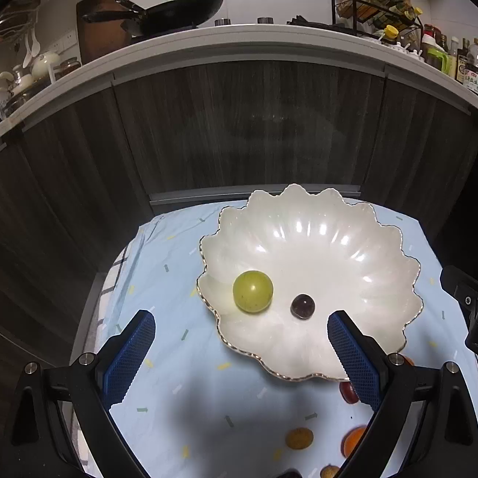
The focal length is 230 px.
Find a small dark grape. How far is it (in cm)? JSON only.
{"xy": [302, 305], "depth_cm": 25.2}
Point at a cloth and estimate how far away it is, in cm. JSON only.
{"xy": [177, 294], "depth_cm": 29.9}
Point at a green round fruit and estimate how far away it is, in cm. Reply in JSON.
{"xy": [253, 292], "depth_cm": 24.9}
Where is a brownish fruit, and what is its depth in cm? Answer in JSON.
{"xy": [299, 438], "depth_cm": 16.0}
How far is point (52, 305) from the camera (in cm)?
53.6
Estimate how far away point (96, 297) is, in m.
0.806
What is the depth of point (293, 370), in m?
0.189
